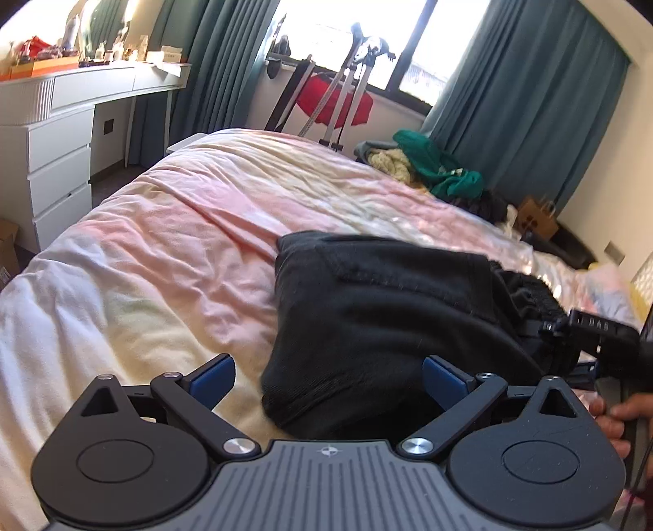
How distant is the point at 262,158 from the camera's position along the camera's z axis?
557mm

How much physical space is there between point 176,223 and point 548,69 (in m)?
2.248

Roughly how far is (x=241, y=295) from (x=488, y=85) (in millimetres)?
1933

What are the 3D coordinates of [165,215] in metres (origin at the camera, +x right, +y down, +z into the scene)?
(-0.190, -0.081, 0.313)

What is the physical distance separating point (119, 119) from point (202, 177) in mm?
1668

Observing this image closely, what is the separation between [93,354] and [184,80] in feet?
5.902

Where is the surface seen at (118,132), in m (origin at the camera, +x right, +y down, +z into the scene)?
(-1.321, -0.964, 1.401)

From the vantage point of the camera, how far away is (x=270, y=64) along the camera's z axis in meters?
1.452

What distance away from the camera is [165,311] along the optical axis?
0.761 feet

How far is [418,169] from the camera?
1523 millimetres

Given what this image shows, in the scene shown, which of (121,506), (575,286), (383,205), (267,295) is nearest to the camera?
(121,506)

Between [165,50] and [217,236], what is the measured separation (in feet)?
5.568

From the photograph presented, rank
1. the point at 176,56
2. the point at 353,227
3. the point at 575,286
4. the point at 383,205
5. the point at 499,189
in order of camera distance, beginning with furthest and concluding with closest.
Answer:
the point at 499,189
the point at 176,56
the point at 575,286
the point at 383,205
the point at 353,227

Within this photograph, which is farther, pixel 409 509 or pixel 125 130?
pixel 125 130

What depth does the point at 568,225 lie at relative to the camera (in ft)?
5.653

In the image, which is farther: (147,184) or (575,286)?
(575,286)

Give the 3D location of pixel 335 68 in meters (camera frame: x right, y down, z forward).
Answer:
(0.040, -1.376, 1.583)

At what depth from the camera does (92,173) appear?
131.6cm

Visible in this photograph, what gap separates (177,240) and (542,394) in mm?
324

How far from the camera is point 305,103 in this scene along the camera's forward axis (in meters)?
1.228

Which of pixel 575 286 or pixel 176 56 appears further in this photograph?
pixel 176 56

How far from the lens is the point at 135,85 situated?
0.933 meters

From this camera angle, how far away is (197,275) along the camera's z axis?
0.275m
